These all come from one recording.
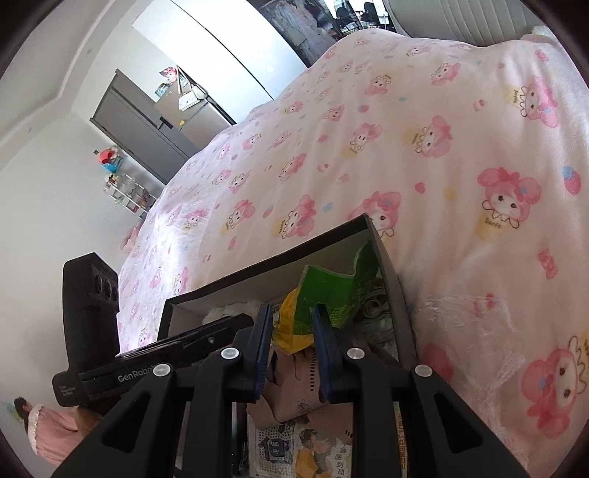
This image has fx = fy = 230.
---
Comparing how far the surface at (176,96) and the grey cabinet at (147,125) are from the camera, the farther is the grey cabinet at (147,125).
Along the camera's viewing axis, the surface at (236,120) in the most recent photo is 69 in out.
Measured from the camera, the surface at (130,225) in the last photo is 87 in away.
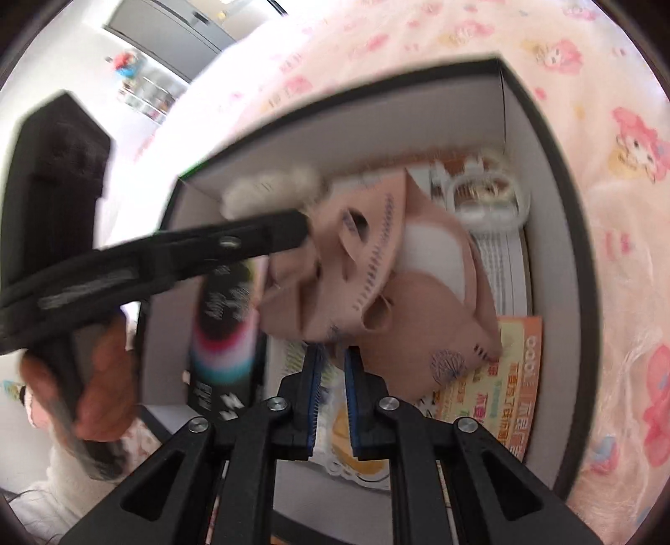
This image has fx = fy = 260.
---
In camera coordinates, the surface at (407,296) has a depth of 4 in.
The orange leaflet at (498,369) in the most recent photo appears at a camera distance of 4 in.
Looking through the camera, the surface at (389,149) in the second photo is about 7 in away.
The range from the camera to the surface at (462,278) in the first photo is 7 in.
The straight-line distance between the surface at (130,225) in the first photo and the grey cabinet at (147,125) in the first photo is 50 in.
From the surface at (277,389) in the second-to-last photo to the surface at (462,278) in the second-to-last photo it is 8 in.
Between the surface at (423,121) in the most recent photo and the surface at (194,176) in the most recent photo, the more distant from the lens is the surface at (194,176) in the most recent photo.
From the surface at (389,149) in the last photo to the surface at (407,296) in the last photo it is 5 in.
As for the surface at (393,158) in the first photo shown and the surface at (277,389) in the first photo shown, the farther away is the surface at (393,158) in the first photo shown.
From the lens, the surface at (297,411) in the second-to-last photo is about 6 in away.
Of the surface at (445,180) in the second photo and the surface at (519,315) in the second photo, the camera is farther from the surface at (445,180) in the second photo.
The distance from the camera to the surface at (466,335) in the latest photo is 4 in.
